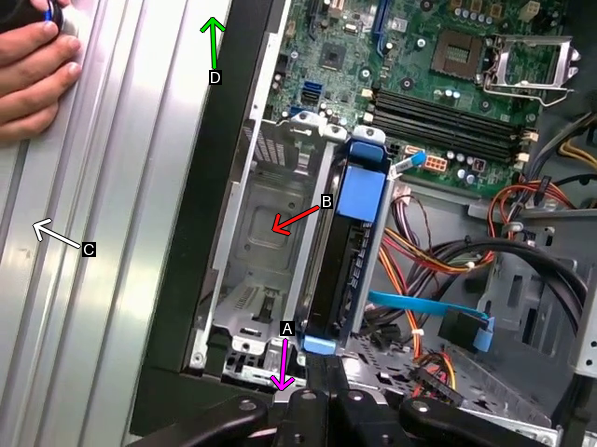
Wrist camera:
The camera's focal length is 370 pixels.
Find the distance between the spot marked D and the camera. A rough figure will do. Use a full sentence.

The spot marked D sits 0.35 meters from the camera.

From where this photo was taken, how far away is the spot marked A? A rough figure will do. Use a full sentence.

The depth of the spot marked A is 0.18 meters.

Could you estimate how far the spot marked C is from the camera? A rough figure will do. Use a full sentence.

Relative to the camera, the spot marked C sits at a depth of 0.35 meters.

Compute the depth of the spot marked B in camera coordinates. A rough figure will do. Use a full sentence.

The depth of the spot marked B is 0.35 meters.

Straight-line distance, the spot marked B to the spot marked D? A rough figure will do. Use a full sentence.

The real-world distance between the spot marked B and the spot marked D is approximately 0.21 meters.

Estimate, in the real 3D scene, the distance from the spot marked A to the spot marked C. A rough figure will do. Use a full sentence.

The 3D distance between the spot marked A and the spot marked C comes to 0.30 meters.

